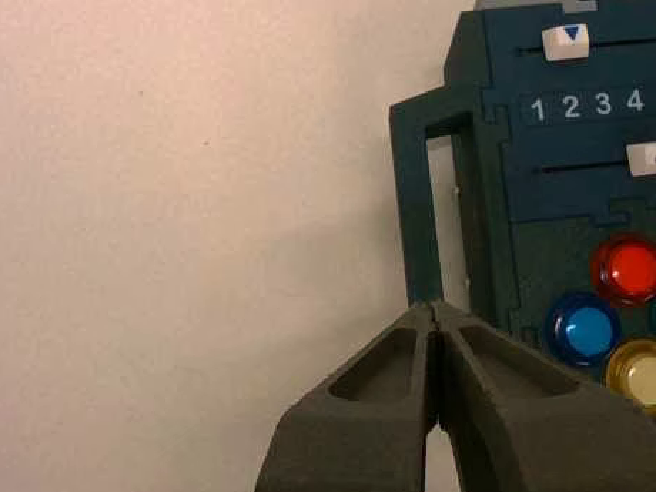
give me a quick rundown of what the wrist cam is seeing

The closed gripper jaws are at the bottom of the frame, in front of the handle-like side of a dark blue-green panel. The panel runs off the right edge and has two white sliders, the numbers 1 to 4, and red, blue and yellow round buttons. The left side of the view is just a bare pale surface.

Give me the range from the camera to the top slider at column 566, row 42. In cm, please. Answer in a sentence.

I'd say 25.6 centimeters.

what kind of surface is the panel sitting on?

A plain, pale surface

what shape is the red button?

Round

